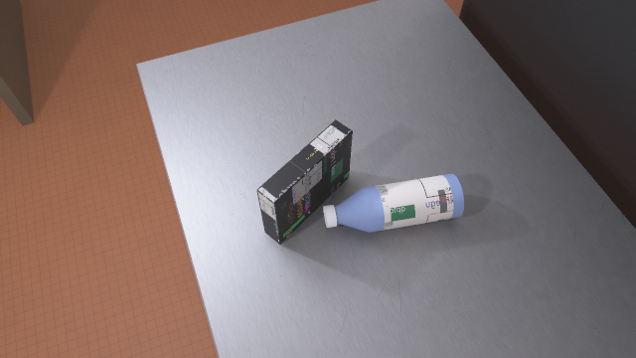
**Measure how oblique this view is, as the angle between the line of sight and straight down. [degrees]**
34 degrees

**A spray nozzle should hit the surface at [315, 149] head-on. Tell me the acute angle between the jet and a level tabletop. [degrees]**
90 degrees

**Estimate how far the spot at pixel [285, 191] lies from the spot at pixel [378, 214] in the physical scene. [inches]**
5.2 inches

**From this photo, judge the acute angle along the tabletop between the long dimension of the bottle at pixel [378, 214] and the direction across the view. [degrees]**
11 degrees

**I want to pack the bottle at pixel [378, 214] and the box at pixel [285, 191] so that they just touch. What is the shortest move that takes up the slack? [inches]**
0.7 inches

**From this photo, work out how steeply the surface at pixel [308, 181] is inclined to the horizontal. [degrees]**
90 degrees

